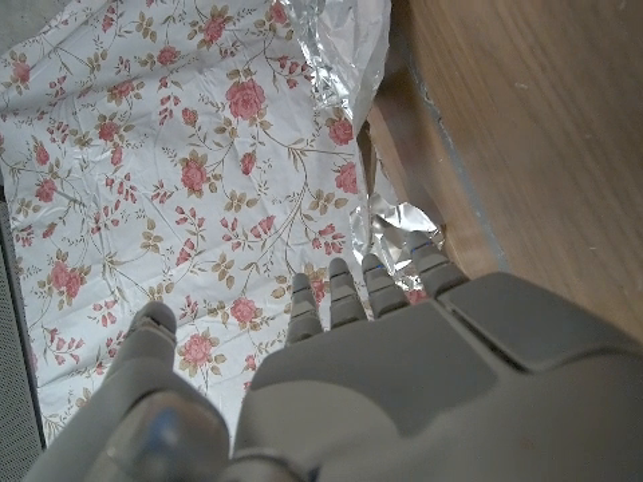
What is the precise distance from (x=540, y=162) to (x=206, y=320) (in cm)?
55.0

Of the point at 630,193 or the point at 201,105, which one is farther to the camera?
the point at 201,105

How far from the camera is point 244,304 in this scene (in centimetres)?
55.3

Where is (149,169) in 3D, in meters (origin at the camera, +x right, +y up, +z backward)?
(-0.375, 0.142, -0.619)

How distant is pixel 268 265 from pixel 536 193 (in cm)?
44.5

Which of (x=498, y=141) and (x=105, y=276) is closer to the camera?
(x=498, y=141)

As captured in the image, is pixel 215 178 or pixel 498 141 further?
pixel 215 178

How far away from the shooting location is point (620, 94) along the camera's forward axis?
0.12 m

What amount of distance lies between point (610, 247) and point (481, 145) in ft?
0.32

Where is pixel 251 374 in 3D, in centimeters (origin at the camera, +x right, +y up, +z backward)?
(-13.2, -22.8, -53.8)

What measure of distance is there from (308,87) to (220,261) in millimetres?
363

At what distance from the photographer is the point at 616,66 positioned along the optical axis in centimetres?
11.7

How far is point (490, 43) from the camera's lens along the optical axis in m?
0.17

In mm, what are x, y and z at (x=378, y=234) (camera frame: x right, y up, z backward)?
(72, 7, -394)

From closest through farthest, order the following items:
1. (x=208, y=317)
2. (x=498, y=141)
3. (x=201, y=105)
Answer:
(x=498, y=141), (x=208, y=317), (x=201, y=105)

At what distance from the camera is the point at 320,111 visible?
0.58m

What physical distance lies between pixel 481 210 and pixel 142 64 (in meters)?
0.79

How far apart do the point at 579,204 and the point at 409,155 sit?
0.805 ft

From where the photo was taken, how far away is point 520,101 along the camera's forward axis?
16.8 centimetres

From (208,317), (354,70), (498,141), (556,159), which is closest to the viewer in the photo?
(556,159)

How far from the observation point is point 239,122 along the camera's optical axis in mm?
612

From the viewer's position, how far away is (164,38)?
68.5 cm

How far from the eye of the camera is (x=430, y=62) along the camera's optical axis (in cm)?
24.5
